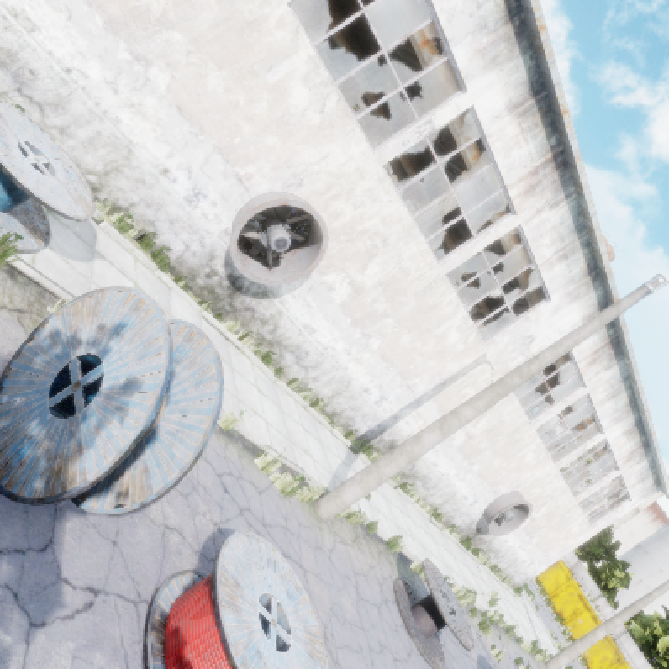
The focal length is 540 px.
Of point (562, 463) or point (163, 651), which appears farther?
point (562, 463)

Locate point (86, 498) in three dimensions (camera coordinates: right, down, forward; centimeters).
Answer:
(-245, 159, 601)

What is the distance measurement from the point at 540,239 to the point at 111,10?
39.5 ft

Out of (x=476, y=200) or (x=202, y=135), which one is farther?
(x=476, y=200)

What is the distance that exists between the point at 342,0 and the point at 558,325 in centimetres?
1977

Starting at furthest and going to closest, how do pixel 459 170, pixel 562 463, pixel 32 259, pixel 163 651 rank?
pixel 459 170, pixel 562 463, pixel 32 259, pixel 163 651

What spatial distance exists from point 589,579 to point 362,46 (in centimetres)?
4677

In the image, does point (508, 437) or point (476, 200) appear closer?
point (508, 437)

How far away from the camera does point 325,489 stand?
42.6 ft

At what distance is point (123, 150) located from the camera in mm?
10592

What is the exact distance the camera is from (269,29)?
32.1 feet

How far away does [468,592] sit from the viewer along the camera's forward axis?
60.3ft

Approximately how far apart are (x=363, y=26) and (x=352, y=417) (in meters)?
19.3

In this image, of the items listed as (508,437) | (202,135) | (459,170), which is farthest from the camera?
(459,170)

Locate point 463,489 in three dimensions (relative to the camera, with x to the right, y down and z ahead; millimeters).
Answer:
(5368, 6207, 22628)

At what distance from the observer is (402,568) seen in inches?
597

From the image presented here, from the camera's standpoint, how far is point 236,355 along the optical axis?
43.7 ft

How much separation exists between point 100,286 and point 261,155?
428 centimetres

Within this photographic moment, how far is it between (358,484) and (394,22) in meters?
18.2

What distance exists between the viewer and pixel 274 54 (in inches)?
398

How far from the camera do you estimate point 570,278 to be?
16654mm

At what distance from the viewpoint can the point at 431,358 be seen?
17.1 m

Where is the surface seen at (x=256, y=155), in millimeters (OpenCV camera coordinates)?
(-1644, -3875, 11337)
